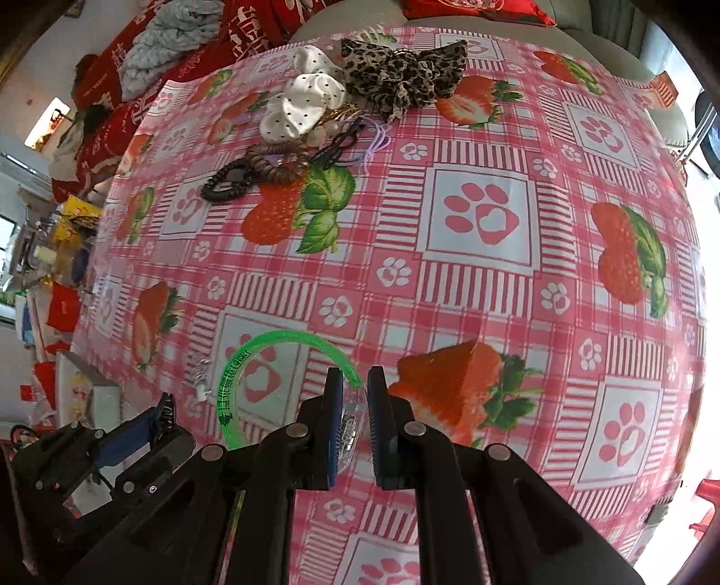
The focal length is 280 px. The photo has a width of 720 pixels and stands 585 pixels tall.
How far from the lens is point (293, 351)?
16.5 centimetres

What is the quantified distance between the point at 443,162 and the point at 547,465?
0.205m

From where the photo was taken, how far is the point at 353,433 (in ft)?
0.417

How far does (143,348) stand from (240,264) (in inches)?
5.44

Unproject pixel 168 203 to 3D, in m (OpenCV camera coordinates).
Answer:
(-0.202, -0.114, 0.240)

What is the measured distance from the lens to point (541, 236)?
0.451ft

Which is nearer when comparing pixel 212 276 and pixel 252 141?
pixel 212 276

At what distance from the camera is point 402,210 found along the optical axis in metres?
0.166

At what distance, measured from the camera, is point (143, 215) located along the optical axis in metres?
0.254

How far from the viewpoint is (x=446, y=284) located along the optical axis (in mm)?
149

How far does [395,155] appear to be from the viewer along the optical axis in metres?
0.176

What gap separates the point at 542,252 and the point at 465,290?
2.24 inches

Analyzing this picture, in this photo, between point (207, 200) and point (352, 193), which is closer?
point (352, 193)

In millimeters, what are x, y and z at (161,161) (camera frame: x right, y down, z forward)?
(-267, -203, 277)

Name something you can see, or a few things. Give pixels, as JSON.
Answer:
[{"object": "green bangle", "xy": [280, 336]}]

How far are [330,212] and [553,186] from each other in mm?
158

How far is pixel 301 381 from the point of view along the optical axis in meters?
0.160

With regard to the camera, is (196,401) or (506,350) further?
(196,401)
